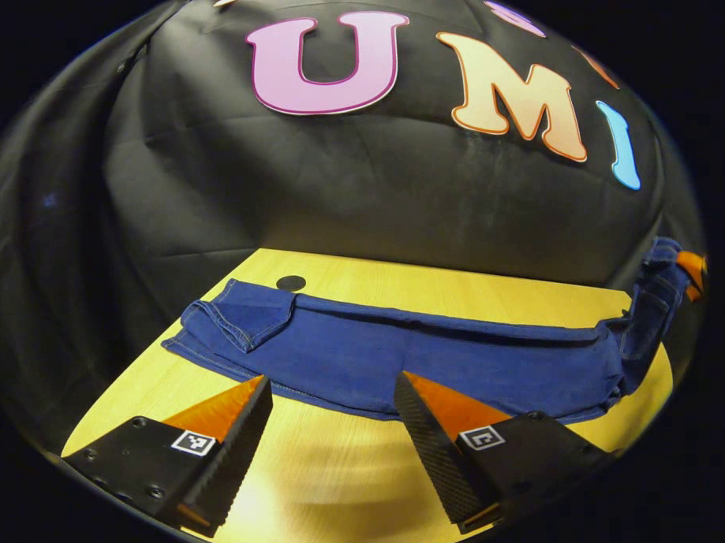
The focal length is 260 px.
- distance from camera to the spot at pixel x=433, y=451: 74 millimeters
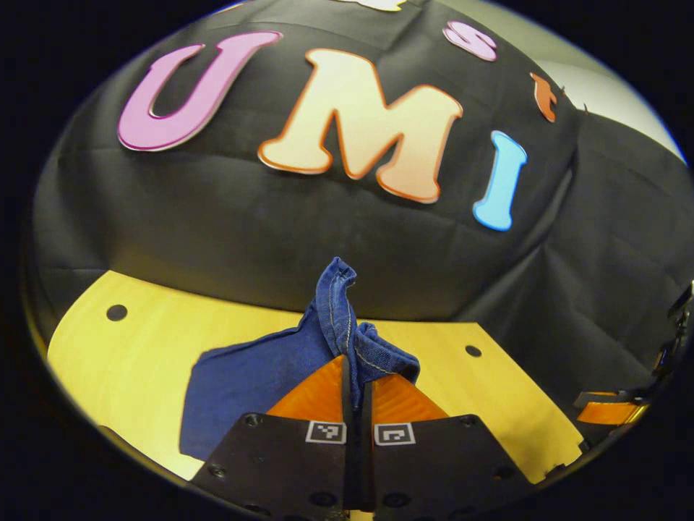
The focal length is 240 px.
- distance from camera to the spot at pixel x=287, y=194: 368 millimeters
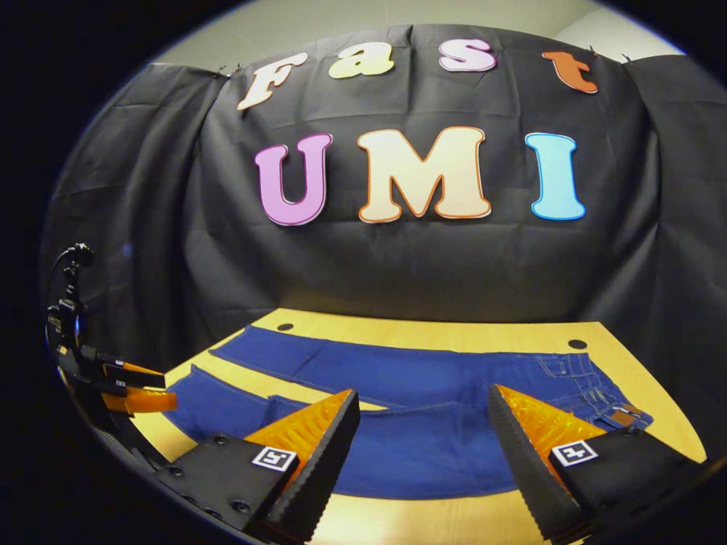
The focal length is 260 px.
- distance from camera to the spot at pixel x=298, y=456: 74 millimeters
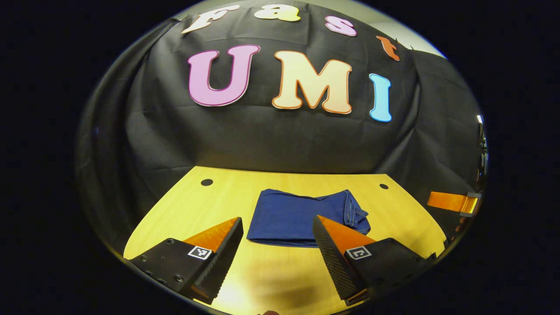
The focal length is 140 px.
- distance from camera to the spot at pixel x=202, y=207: 402 millimeters
